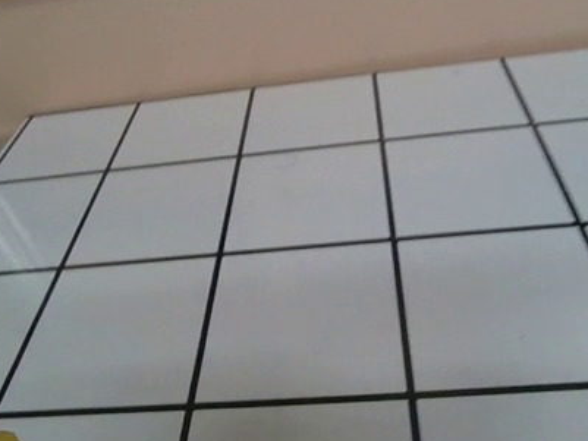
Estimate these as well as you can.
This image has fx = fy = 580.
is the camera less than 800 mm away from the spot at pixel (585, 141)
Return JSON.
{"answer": true}

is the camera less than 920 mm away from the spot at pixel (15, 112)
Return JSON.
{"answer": true}

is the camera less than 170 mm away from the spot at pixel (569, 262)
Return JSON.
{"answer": false}

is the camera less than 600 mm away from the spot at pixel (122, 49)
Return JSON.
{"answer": true}

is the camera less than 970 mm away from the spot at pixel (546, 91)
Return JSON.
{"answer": true}

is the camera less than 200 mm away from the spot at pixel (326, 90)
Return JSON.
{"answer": false}

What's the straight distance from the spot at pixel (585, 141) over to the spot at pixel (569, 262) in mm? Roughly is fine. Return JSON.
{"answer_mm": 111}

